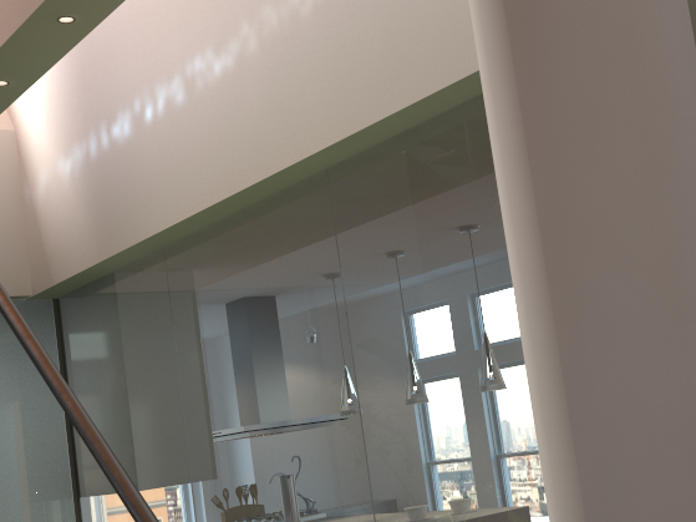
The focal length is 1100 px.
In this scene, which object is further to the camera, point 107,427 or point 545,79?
point 107,427

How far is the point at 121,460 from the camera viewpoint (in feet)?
16.4

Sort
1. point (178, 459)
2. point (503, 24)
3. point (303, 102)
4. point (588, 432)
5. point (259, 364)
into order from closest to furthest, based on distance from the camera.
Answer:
point (588, 432)
point (503, 24)
point (303, 102)
point (259, 364)
point (178, 459)

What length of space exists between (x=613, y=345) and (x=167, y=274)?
3.30m

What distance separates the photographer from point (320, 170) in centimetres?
368

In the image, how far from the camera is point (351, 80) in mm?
3299

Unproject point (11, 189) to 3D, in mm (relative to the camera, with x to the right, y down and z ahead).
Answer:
(-1618, -340, 5458)

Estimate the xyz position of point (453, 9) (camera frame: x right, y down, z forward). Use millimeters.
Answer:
(281, -664, 2931)

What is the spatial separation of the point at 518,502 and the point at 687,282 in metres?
1.60

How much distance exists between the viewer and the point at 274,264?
3935mm

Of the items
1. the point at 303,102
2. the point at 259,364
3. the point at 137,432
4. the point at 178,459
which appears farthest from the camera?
the point at 137,432

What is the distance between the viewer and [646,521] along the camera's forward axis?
144cm

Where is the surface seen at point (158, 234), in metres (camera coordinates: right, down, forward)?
(-0.74, -0.10, 4.37)

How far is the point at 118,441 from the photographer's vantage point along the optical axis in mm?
5008

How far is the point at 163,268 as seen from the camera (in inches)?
182

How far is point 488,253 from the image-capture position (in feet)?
9.99

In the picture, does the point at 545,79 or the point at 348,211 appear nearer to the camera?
the point at 545,79

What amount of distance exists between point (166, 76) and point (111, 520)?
210 cm

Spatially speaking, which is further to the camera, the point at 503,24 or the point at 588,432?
the point at 503,24

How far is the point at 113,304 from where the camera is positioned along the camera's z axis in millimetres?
5018

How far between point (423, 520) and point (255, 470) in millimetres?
958

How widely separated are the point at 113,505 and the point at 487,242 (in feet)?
9.00

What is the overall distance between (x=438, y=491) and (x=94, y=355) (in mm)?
2456
